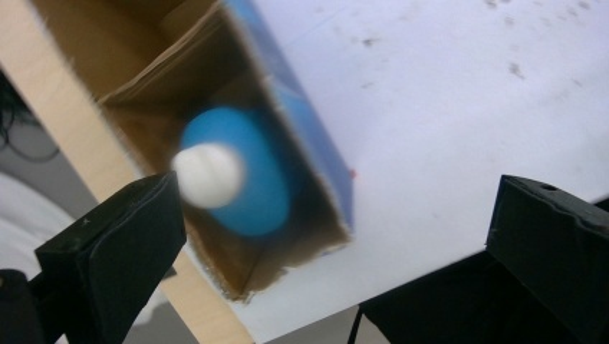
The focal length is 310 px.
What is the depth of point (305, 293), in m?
0.384
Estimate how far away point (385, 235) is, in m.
0.355
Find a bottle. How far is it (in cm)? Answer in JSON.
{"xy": [252, 179], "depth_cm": 16.9}
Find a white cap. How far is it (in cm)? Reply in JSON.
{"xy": [207, 175], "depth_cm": 14.8}
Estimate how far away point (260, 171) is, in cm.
17.4
